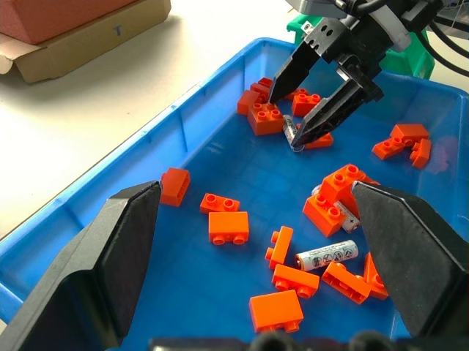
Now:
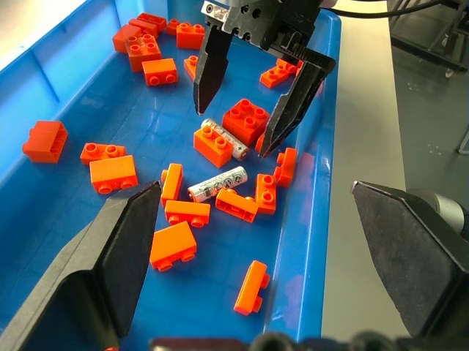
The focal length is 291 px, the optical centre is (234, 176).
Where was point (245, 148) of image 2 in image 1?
[357, 221]
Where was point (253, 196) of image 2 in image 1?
[362, 275]
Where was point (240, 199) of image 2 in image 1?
[350, 276]
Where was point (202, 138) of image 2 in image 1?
[315, 205]
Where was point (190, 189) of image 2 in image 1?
[299, 255]
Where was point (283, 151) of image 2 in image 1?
hidden
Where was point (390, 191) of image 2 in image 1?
on the gripper
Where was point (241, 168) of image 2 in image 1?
[352, 242]
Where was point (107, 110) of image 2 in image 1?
[225, 164]
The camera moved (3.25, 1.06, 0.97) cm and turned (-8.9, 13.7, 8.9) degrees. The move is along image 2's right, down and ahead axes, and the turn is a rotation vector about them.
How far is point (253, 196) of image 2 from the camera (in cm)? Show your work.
In image 1: (362, 275)
Lens distortion: small
Without the rotation = (362, 275) rotated by (8.9, -13.7, -8.9) degrees = (292, 208)
Parallax in x = 292 - 253 = 39 px
Pixels from centre = 292 - 234 = 58 px
Depth = (focal length * move right - pixels from centre * move ahead) / parallax = (291 * 3.25 - 58 * 0.97) / 39 = (945.75 - 56.26) / 39 = 889.49 / 39 = 22.8 cm
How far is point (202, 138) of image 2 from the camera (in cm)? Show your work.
In image 1: (315, 205)
Lens distortion: small
Without the rotation = (315, 205) rotated by (8.9, -13.7, -8.9) degrees = (243, 152)
Parallax in x = 243 - 202 = 41 px
Pixels from centre = 243 - 234 = 9 px
Depth = (focal length * move right - pixels from centre * move ahead) / parallax = (291 * 3.25 - 9 * 0.97) / 41 = (945.75 - 8.73) / 41 = 937.02 / 41 = 22.9 cm
